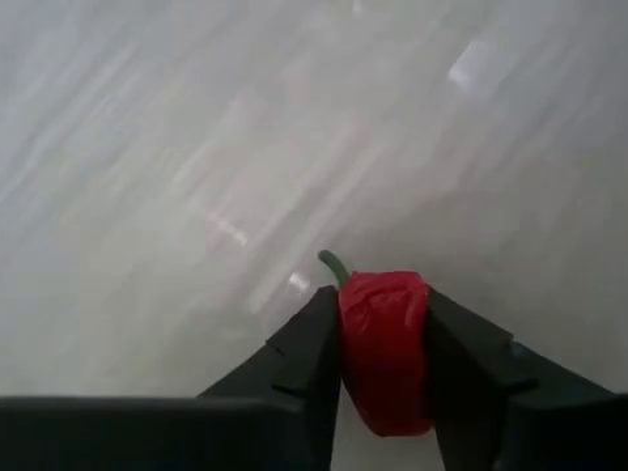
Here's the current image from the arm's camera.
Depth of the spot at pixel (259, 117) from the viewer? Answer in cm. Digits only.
12.0
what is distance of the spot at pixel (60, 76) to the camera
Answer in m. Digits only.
0.128
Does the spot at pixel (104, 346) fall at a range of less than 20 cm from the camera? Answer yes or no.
yes
